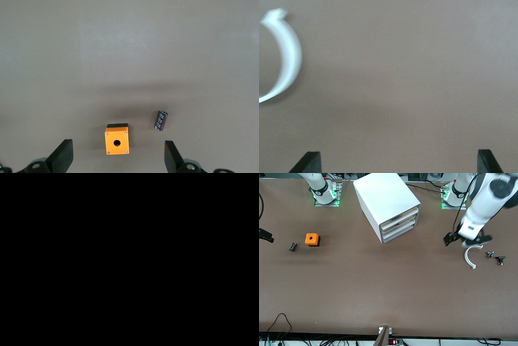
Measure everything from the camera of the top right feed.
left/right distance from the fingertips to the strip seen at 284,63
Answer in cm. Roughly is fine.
Left: 22cm.
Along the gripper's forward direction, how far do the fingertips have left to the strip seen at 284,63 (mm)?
~306mm.
